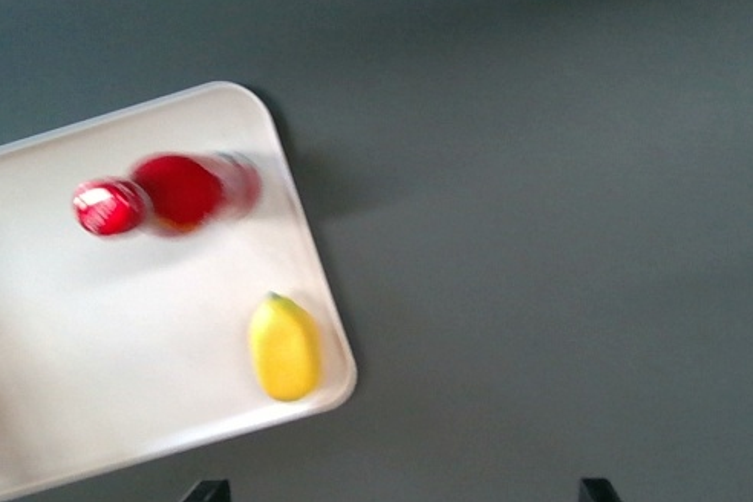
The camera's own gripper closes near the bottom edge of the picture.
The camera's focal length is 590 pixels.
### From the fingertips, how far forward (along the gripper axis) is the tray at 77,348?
The tray at 77,348 is 31.2 cm ahead.

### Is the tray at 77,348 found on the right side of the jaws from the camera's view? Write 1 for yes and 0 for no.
0

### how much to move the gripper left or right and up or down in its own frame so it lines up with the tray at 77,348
You'd move 28.0 cm left and 3.6 cm down.

